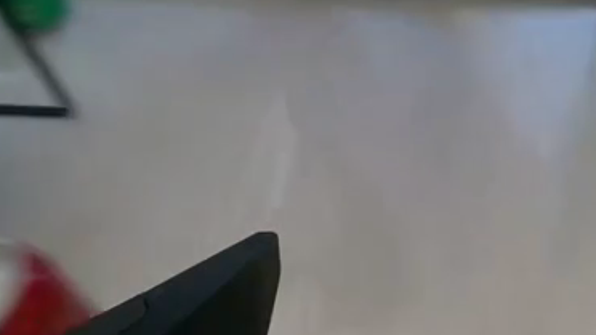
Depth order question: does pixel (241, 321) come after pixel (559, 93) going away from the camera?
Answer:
no
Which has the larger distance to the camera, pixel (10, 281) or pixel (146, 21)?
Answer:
pixel (146, 21)
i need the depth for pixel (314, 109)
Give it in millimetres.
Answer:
409 millimetres
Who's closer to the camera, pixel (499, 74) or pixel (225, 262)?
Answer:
pixel (225, 262)
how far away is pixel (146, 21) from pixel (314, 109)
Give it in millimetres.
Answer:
221 millimetres
